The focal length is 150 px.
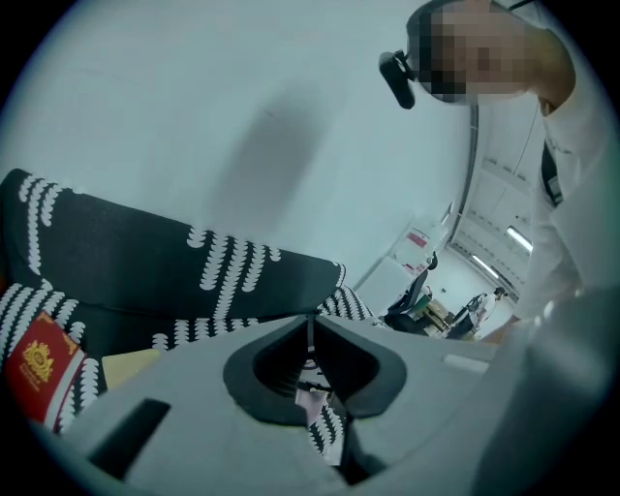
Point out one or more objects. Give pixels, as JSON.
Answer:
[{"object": "backrest", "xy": [135, 271]}]

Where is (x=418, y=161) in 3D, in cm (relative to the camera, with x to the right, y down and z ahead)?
(70.9, -55.2, 74.5)

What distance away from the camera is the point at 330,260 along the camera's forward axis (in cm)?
80.6

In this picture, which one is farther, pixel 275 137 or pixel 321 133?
pixel 321 133

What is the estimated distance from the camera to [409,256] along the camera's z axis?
3.550ft

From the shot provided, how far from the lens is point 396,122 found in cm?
49.7

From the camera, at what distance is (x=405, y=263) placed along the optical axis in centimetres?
110.3

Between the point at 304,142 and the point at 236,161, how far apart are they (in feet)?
0.68

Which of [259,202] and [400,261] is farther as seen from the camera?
[400,261]

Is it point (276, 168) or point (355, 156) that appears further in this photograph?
point (355, 156)

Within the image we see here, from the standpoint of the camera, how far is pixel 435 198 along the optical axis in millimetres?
1252

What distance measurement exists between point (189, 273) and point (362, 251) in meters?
0.93

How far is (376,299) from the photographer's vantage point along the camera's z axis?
118.2 centimetres

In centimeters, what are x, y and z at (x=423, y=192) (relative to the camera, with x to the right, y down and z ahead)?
(95.8, -45.2, 101.3)

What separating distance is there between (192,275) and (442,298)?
7962 mm

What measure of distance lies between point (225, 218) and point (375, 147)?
2.120 feet

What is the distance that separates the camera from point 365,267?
114.0cm

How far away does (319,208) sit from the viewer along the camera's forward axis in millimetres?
567
